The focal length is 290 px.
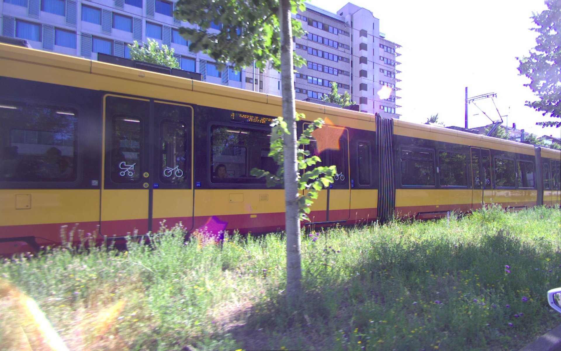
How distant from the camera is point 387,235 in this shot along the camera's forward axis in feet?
21.0

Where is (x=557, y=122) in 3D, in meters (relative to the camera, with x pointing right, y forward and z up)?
(8.14, 8.53, 1.58)

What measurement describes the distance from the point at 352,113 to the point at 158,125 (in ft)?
16.5

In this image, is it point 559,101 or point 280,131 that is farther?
point 559,101

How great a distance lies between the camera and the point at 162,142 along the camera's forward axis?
17.3 feet

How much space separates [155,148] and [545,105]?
34.1 feet

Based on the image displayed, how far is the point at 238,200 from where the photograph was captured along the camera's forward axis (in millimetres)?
6054

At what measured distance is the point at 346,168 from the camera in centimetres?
784

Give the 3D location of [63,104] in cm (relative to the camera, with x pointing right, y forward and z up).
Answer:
(-353, 464, 113)

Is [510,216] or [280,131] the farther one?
[510,216]

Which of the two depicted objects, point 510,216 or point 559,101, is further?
point 510,216

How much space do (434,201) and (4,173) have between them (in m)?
10.7

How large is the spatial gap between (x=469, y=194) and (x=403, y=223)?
4733 mm

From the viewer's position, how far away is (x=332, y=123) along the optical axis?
24.7ft

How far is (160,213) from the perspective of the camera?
17.3ft

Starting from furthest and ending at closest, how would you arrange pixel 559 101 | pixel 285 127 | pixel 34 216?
1. pixel 559 101
2. pixel 34 216
3. pixel 285 127

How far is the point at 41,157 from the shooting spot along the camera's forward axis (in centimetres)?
452

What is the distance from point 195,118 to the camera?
5528 mm

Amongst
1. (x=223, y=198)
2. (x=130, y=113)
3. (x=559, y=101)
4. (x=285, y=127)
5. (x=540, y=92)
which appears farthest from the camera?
(x=540, y=92)

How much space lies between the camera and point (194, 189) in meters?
5.63

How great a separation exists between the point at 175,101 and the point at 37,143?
2225 mm

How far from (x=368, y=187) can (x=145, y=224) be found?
5.76 meters

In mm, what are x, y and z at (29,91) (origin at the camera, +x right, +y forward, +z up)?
(-3843, 4373, 1259)
